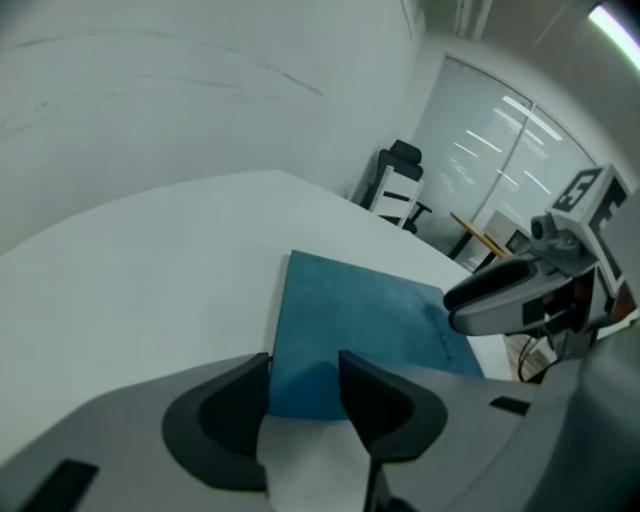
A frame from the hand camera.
Of pixel (x=427, y=209) and pixel (x=316, y=224), the one sitting further away is pixel (x=427, y=209).
Of pixel (x=352, y=255) and pixel (x=353, y=194), the one sitting further away is pixel (x=353, y=194).
Of pixel (x=267, y=359) and pixel (x=159, y=220), the one sitting further away is pixel (x=159, y=220).
Pixel (x=200, y=318) lies at roughly 10.6 centimetres from the camera.
The 3D distance between pixel (x=427, y=209) and pixel (x=267, y=359) comes to 192.4 centimetres.
In the real scene, pixel (x=200, y=318) and pixel (x=159, y=220) are separated by 15.2 centimetres, point to point.
